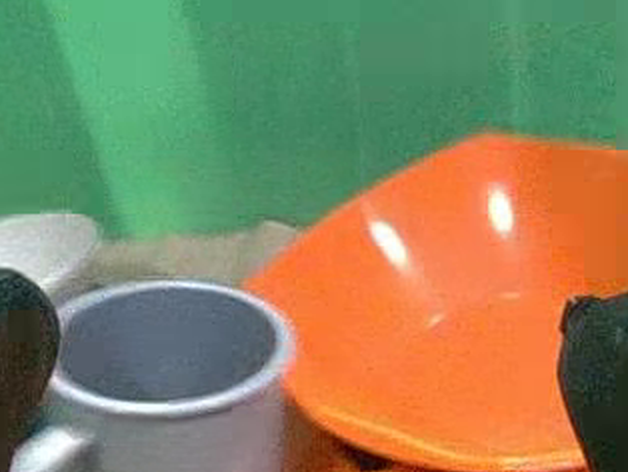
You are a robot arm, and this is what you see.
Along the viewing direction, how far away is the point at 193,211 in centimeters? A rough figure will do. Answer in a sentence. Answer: The scene depth at the point at 193,211 is 50 cm.
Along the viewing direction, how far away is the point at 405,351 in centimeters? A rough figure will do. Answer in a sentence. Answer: The scene depth at the point at 405,351 is 34 cm.
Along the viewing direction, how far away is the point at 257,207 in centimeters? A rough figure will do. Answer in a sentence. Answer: The scene depth at the point at 257,207 is 49 cm.
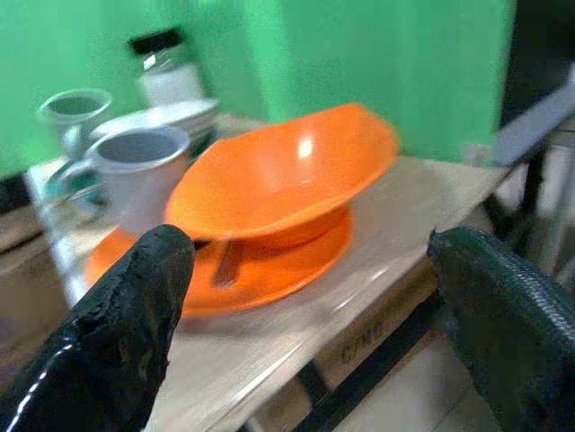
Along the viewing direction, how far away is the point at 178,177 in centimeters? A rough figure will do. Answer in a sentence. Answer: The scene depth at the point at 178,177 is 31 cm.
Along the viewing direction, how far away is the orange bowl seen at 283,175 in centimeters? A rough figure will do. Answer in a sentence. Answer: The scene depth at the orange bowl seen at 283,175 is 35 cm.
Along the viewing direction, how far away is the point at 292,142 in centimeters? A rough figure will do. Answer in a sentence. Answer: The scene depth at the point at 292,142 is 35 cm.
